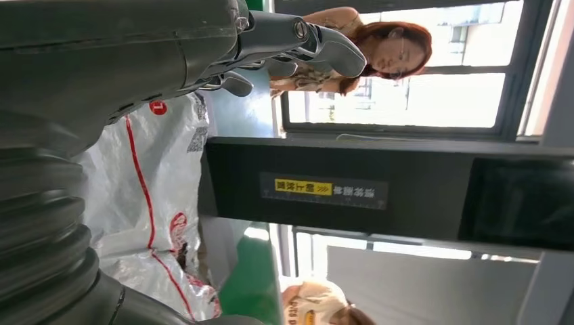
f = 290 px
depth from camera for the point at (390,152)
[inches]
14.8 inches.
